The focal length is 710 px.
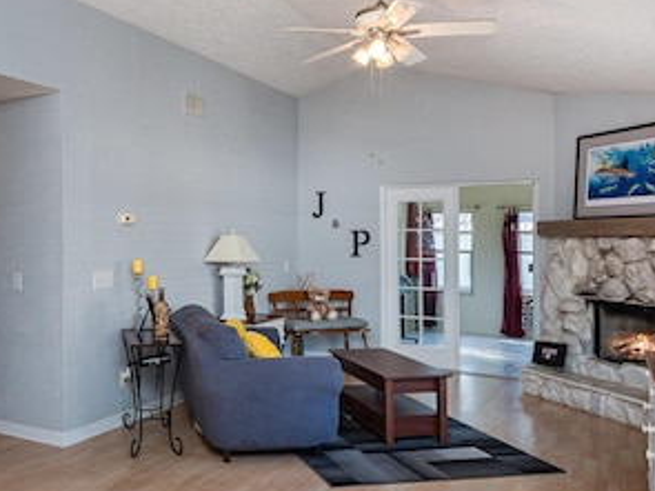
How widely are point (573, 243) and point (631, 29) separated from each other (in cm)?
255

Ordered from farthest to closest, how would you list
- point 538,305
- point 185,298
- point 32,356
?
point 538,305, point 185,298, point 32,356

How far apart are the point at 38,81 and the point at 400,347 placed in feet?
16.1

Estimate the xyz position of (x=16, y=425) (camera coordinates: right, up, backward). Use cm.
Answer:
(-218, -127, -467)

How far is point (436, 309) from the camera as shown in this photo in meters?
7.70

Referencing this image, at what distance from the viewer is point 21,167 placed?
4.58 metres

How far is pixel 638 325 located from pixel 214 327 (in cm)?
386

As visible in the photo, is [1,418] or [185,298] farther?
[185,298]

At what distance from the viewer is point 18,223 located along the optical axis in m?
4.60

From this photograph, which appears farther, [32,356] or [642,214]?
[642,214]

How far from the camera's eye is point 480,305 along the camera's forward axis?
10502mm

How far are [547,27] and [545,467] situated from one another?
2.78 m

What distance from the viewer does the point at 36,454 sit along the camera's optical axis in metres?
4.33

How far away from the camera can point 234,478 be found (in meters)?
4.14

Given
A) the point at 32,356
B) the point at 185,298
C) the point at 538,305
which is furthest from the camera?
the point at 538,305

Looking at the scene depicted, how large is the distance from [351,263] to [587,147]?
2.53 meters

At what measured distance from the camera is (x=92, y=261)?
4743 millimetres

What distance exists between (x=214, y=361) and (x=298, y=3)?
9.06ft

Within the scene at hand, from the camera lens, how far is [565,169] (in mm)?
6963

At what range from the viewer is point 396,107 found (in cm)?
762

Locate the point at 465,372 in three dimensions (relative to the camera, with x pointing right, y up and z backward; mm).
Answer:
(1348, -1293, -7635)

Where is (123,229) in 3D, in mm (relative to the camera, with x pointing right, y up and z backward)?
(-1536, 116, -5098)

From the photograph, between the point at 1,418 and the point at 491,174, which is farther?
the point at 491,174
